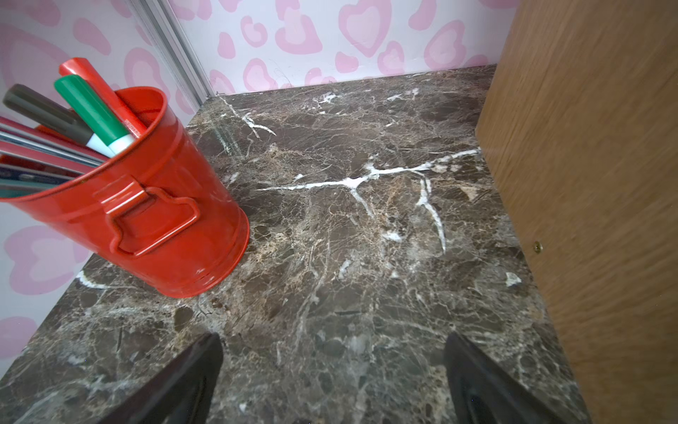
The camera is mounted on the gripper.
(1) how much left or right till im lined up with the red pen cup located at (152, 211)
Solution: It comes to 98 millimeters left.
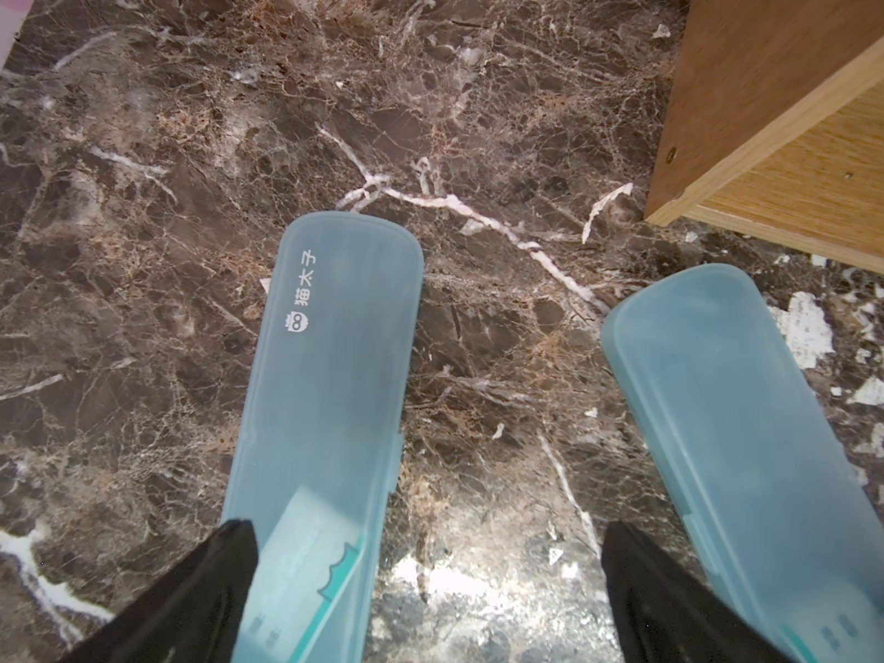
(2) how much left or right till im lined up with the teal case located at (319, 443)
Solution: It comes to 51 millimeters left.
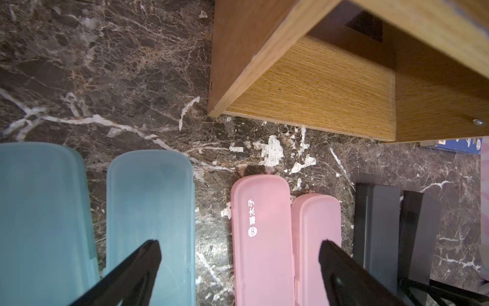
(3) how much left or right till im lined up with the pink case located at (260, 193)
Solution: It comes to 25 millimeters right.
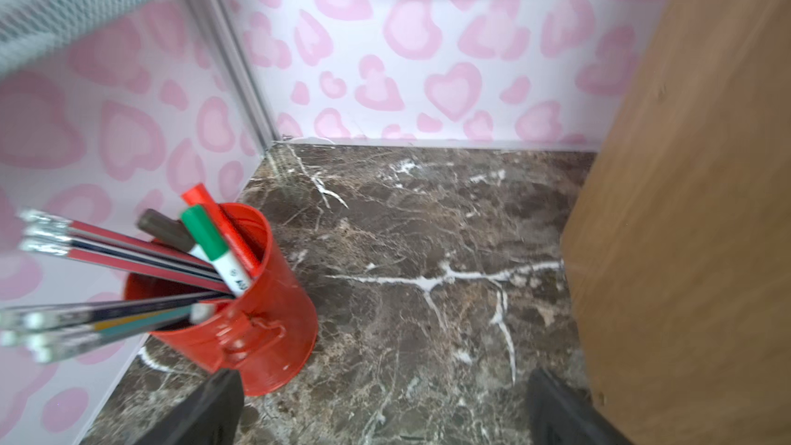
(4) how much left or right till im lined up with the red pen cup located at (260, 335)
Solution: It comes to 77 millimeters left.
